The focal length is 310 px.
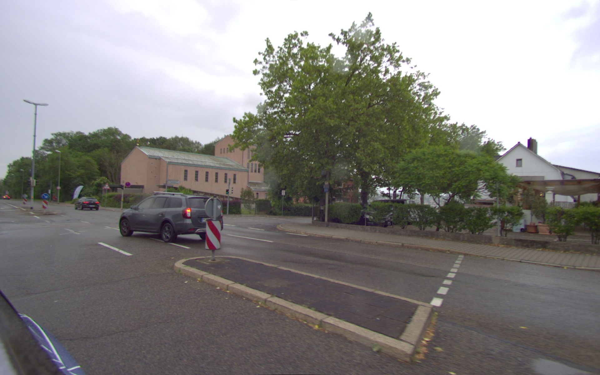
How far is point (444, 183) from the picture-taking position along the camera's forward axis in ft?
42.1

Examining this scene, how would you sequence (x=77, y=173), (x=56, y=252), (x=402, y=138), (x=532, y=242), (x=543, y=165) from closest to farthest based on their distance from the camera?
(x=56, y=252) → (x=532, y=242) → (x=402, y=138) → (x=543, y=165) → (x=77, y=173)

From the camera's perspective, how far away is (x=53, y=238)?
10.6 m

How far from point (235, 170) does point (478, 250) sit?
68.1 metres

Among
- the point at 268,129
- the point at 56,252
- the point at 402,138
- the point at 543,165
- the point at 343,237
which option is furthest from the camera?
the point at 543,165

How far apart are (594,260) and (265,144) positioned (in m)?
14.8

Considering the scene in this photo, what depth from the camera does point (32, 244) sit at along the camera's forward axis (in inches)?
368

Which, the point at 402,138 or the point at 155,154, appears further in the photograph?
the point at 155,154

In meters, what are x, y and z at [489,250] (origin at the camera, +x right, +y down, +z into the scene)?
(6.21, 2.00, 9.98)

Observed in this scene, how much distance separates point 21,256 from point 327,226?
13.2 metres

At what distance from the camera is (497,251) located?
9819 mm

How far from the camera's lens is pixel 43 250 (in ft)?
27.2

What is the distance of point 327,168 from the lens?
16.3 metres

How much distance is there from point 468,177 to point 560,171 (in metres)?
29.0

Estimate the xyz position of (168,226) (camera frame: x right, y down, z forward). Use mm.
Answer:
(-4013, 1232, 9897)

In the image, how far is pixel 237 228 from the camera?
16884mm

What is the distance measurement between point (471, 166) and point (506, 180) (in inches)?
83.6

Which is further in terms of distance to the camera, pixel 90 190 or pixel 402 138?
pixel 90 190

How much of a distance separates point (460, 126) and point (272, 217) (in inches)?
1486

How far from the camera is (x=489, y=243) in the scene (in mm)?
11148

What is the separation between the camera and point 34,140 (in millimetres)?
30740

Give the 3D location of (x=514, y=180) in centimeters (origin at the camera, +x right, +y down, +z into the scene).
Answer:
(855, -22, 1219)
